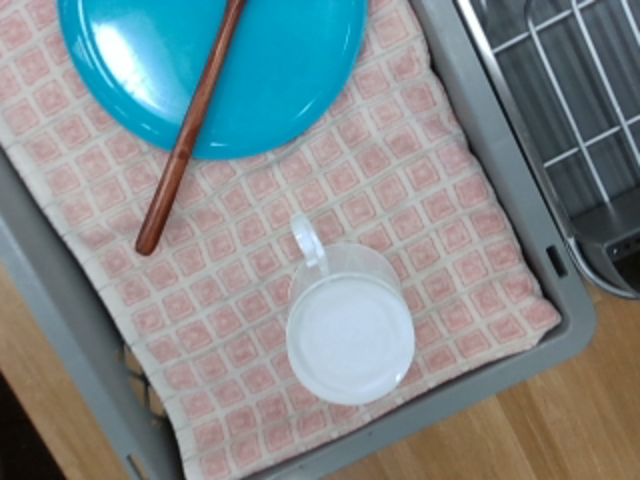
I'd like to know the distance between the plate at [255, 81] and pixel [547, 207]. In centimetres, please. The distance is about 18.7 cm.
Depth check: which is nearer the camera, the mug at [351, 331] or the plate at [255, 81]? Going with the mug.
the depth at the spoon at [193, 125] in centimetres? Roughly 35.6 cm.
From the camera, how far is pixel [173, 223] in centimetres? I'd estimate 38.9 cm.
